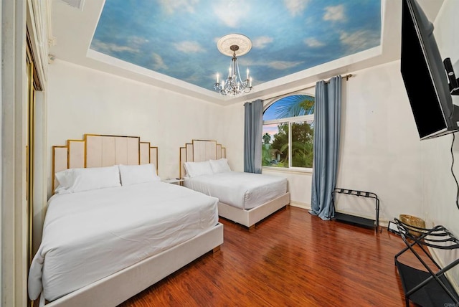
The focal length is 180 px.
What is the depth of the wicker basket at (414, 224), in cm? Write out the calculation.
Edge pixels: (400, 214), (422, 228)
Physical size ≈ 35.8 cm
Size in the image = √((422 − 400)² + (228 − 214)²) = 26 px
Distance from the camera = focal length × physical size ÷ size in the image = 180 × 35.8 ÷ 26 = 247.8 cm
